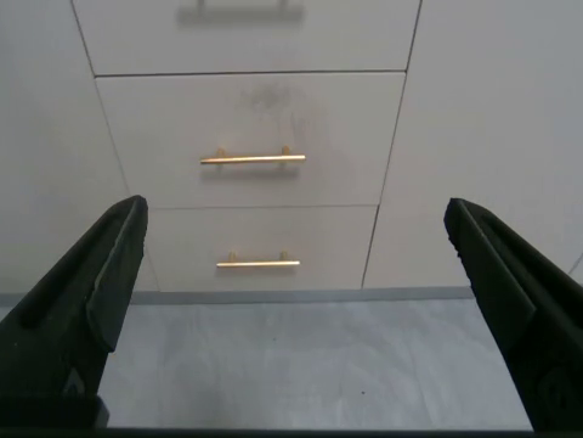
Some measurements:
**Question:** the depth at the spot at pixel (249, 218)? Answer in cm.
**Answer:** 67.3 cm

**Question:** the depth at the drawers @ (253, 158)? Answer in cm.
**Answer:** 56.1 cm

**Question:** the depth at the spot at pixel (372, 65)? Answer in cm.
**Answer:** 50.8 cm

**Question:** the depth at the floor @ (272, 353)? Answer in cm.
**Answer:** 82.0 cm

